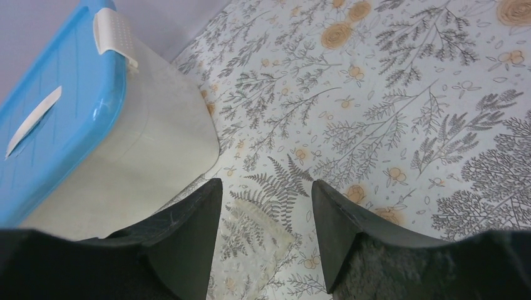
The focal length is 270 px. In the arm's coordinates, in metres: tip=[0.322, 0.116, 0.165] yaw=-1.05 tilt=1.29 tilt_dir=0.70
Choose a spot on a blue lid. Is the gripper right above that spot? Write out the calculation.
Blue lid: at (72, 127)
Spot straight below the gripper: (351, 218)
Offset right in the picture ≈ -0.192 m
Offset up in the picture ≈ 0.075 m
Picture right, in the arm's axes = (cos(yaw), sin(yaw)) = (cos(-1.05), sin(-1.05)) = (0.498, -0.867)
Picture up, in the arm's axes = (-sin(yaw), cos(yaw)) = (0.867, 0.498)
Move = offset right × picture right + offset up × picture up = -0.192 × (0.498, -0.867) + 0.075 × (0.867, 0.498) = (-0.031, 0.204) m
Target = tip + move = (0.322, 0.116) + (-0.031, 0.204) = (0.291, 0.320) m
Length of the move = √((-0.031)² + 0.204²) = 0.206 m
Lined up (within 0.02 m)? 0.206 ≥ 0.02, so no
